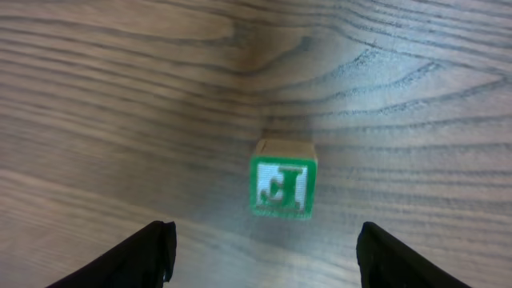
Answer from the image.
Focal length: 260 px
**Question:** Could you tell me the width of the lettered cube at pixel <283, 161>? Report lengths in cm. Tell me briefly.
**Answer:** It's about 3.2 cm across.

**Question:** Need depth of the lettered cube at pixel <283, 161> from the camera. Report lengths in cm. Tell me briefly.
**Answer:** It's 12.6 cm away.

